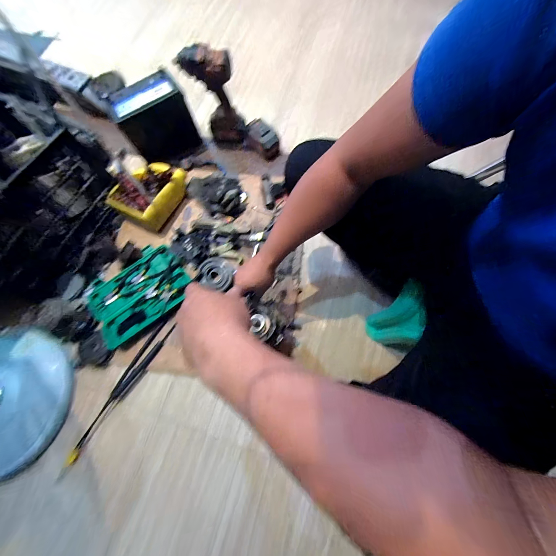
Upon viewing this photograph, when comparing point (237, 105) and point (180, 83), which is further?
point (237, 105)

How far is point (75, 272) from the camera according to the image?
0.78 metres

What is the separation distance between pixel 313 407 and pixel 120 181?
88.5 centimetres

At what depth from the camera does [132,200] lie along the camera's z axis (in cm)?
77.0

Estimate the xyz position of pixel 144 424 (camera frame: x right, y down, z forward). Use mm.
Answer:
(-378, 413, 688)

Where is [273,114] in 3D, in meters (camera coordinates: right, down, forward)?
(-0.017, -0.646, 0.963)

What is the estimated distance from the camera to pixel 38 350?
72.3cm

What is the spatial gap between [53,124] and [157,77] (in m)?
0.33

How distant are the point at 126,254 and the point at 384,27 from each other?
1.47 meters

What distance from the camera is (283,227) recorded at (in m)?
0.44

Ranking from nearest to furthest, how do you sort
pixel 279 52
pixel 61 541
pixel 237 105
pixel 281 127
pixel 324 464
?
pixel 324 464, pixel 61 541, pixel 237 105, pixel 281 127, pixel 279 52

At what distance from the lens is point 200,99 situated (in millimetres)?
813

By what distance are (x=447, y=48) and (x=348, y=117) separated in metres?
1.04

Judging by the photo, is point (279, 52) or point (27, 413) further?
point (279, 52)

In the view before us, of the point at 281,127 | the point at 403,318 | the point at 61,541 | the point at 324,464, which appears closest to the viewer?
the point at 324,464

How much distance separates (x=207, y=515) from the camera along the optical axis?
640 mm

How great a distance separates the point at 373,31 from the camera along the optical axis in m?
1.09

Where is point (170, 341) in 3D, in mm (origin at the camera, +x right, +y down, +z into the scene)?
(-320, 188, 727)

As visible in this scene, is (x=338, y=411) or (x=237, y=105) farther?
(x=237, y=105)

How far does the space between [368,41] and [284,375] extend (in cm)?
152.2

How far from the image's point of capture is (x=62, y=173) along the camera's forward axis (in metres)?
0.70

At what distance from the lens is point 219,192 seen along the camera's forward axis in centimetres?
85.1

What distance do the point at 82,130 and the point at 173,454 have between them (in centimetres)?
94.0
